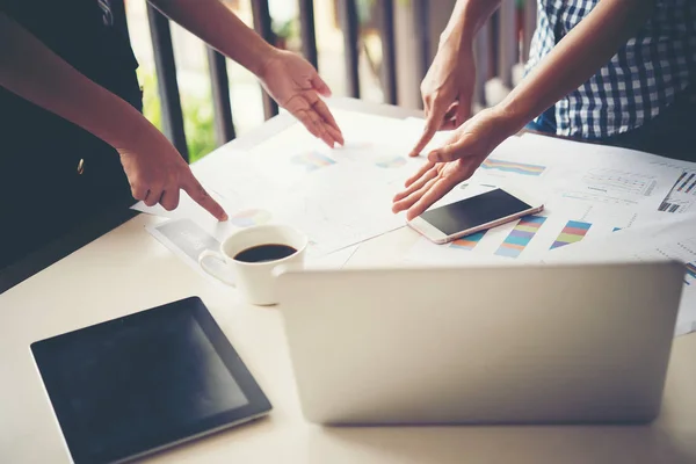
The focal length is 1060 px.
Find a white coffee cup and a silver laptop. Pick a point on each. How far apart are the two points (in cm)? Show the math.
White coffee cup: at (261, 270), depth ≈ 101.1 cm
Silver laptop: at (480, 342), depth ≈ 86.2 cm
Difference across the image ≈ 19.7 cm
Depth difference = 101.1 - 86.2 = 14.9 cm
Distance = √(difference across the image² + depth difference²) = √(19.7² + 14.9²) = 24.7 cm
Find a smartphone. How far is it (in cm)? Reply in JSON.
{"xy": [475, 215], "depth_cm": 112.9}
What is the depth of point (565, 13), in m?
1.312
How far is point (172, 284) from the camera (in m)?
1.074
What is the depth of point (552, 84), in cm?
114.6
